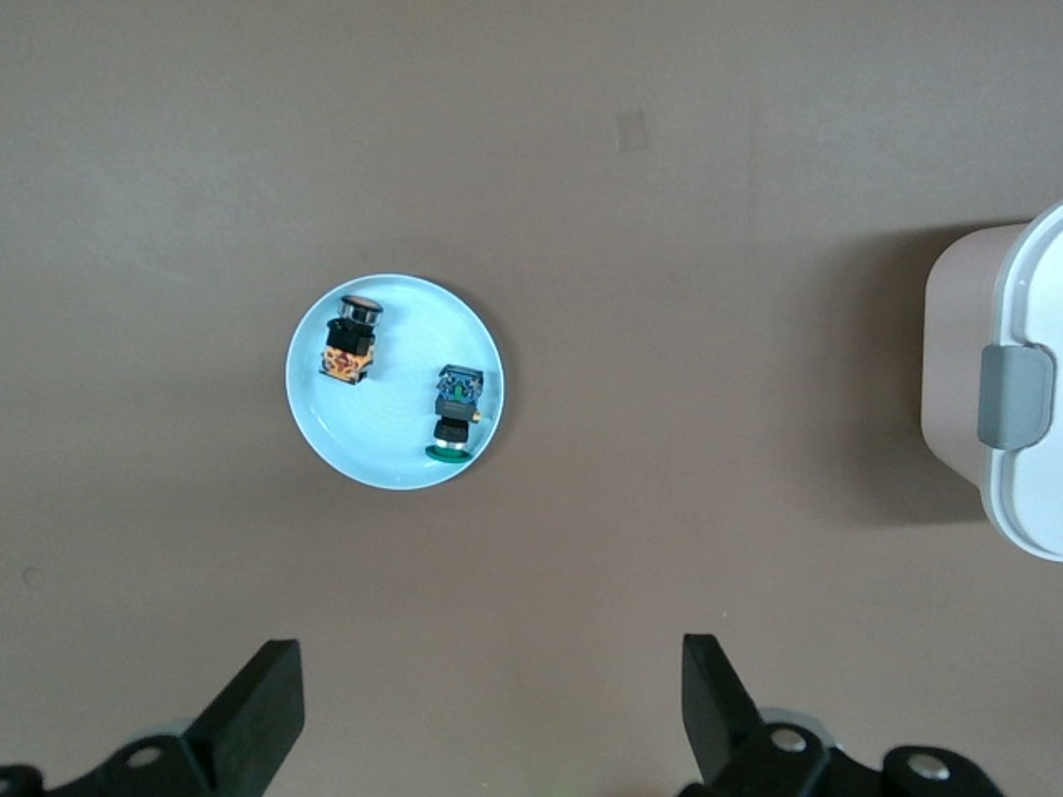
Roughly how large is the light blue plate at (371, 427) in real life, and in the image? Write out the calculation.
Real size: about 18.4 cm
Edge pixels: (286, 381), (504, 381)
Size in the image = 504 - 286 = 218 px
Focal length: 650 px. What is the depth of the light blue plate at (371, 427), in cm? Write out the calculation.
Distance from the camera = focal length * real size / size in the image = 650 * 18.4 / 218 = 54.9 cm
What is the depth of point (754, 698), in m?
0.61
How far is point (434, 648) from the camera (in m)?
0.62
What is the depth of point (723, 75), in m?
0.49
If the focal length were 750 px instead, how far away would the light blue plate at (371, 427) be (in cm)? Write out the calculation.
Distance from the camera = focal length * real size / size in the image = 750 * 18.4 / 218 = 63.3 cm
